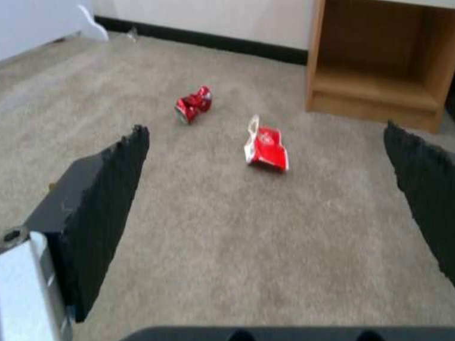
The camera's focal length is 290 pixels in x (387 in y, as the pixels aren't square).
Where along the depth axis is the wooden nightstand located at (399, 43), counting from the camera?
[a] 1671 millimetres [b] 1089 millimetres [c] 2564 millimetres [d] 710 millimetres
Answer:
b
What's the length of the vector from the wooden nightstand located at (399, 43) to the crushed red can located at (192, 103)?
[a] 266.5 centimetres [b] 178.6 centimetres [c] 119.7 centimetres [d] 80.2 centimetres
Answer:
d
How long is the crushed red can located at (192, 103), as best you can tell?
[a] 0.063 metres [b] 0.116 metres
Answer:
b
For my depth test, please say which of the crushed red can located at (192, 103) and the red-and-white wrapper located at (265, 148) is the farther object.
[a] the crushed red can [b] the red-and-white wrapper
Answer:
a
